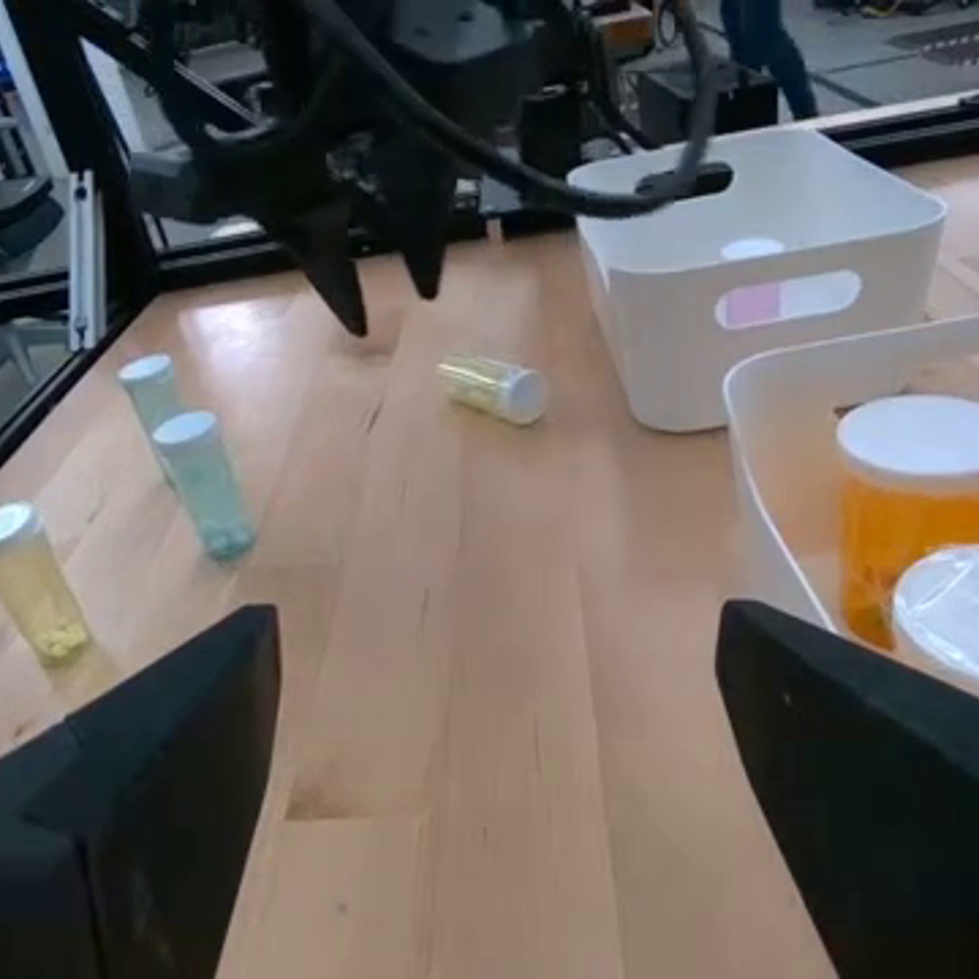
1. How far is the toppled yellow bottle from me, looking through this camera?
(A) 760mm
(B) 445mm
B
